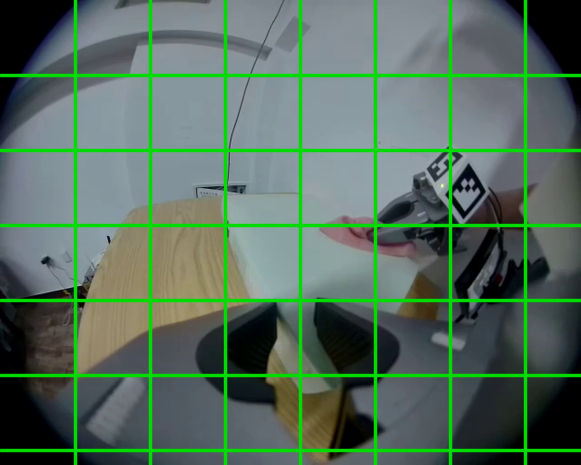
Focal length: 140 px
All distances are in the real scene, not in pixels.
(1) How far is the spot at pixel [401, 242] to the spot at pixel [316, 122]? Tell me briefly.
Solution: roughly 0.502 metres
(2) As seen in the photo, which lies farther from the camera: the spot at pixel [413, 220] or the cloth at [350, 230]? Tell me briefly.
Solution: The more distant is the cloth at [350, 230].
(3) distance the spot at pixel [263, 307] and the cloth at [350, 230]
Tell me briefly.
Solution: About 0.183 metres apart.
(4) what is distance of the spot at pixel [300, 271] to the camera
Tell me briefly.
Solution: The camera is 0.130 metres from the spot at pixel [300, 271].
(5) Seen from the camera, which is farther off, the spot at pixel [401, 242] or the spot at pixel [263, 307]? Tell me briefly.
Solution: The farther one is the spot at pixel [401, 242].
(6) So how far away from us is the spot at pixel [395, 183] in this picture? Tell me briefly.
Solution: It's 0.282 metres away.
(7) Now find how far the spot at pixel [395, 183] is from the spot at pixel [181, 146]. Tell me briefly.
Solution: I'd say 0.857 metres.
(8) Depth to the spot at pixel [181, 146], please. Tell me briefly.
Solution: 0.481 metres.
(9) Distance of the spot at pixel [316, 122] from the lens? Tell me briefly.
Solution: That's 0.429 metres.
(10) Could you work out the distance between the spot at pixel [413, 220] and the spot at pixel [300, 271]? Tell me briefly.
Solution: It's about 0.175 metres.
